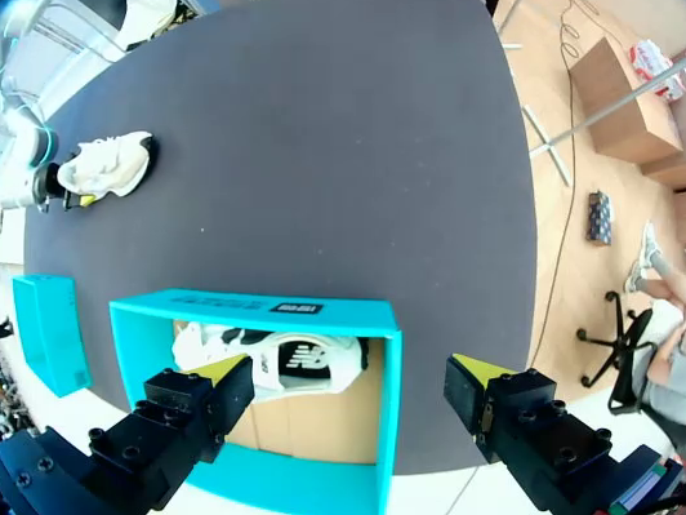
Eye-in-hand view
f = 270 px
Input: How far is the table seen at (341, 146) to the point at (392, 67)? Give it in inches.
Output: roughly 6.6 in
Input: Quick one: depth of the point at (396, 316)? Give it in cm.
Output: That's 36.7 cm.
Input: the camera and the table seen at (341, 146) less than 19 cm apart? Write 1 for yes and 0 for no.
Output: 0
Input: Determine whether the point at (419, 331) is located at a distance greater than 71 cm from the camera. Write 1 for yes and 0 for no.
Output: 0
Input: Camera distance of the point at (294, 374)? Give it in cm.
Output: The camera is 30.8 cm from the point at (294, 374).
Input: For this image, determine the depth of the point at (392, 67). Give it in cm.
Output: Approximately 35.8 cm.
